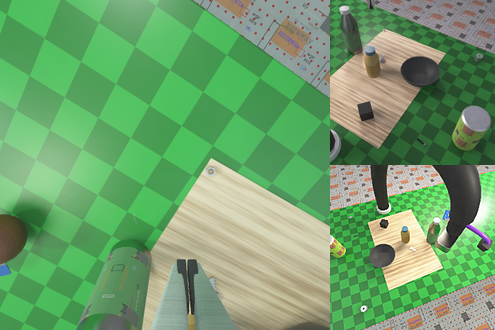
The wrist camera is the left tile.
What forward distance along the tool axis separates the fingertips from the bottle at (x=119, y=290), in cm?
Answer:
4.2 cm
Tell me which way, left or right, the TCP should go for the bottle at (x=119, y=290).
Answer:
left
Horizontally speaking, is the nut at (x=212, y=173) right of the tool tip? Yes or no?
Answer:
yes
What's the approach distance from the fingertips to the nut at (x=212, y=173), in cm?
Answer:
11.4 cm
